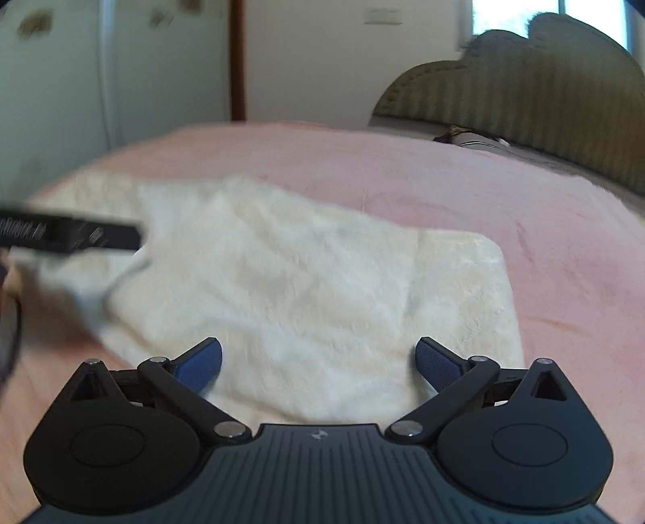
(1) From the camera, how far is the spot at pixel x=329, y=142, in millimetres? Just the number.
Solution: 569
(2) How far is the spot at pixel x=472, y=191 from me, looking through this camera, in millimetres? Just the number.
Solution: 386
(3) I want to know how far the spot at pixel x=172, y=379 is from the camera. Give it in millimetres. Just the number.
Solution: 77
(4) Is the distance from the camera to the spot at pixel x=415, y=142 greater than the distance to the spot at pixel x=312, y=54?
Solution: Nope
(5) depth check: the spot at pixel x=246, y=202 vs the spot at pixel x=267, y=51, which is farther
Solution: spot at pixel x=267, y=51
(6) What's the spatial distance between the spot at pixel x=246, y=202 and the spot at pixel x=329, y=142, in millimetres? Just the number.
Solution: 368
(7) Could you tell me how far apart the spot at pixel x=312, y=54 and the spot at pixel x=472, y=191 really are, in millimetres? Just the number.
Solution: 1320
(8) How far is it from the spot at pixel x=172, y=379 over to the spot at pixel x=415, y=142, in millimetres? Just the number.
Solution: 673
